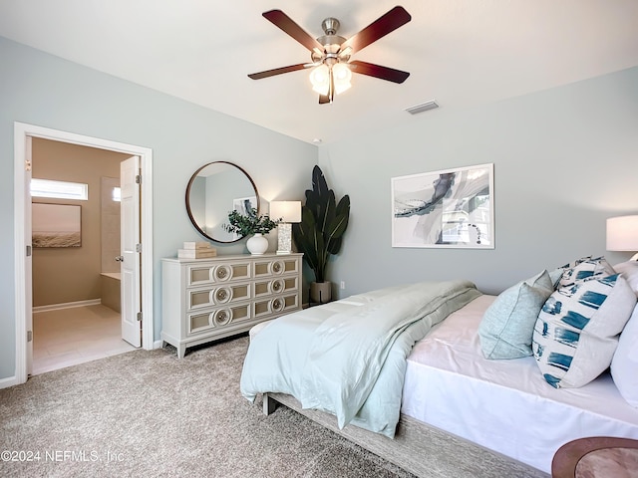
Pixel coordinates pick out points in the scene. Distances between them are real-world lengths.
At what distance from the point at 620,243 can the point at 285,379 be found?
2743mm

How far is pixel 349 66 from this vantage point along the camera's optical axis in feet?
6.95

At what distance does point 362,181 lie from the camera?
4.45 metres

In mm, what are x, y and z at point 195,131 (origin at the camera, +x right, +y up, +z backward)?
(-1380, 1201, -3383)

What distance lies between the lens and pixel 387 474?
146 cm

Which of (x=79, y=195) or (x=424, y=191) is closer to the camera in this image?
(x=424, y=191)

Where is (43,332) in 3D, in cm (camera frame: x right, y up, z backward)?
(-330, -111, -361)

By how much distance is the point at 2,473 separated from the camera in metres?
1.45

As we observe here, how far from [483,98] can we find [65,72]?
3.98 meters

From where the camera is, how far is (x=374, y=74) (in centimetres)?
218

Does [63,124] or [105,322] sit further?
[105,322]

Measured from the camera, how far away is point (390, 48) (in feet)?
7.79

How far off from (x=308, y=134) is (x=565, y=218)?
3252 millimetres

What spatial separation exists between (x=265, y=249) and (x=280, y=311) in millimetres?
790

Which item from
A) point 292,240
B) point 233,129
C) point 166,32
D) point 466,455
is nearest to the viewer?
point 466,455

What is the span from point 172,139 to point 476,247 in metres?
3.58

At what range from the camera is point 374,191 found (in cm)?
432

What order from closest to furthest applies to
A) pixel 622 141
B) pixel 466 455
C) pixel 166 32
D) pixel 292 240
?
1. pixel 466 455
2. pixel 166 32
3. pixel 622 141
4. pixel 292 240

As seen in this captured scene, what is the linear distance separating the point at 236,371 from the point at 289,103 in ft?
9.14

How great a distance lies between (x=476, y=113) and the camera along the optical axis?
3.47 m

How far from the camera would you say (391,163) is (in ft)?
13.7

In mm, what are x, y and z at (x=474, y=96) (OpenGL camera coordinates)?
(1642, 1515, -3197)

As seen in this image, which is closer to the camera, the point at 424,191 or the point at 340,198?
the point at 424,191
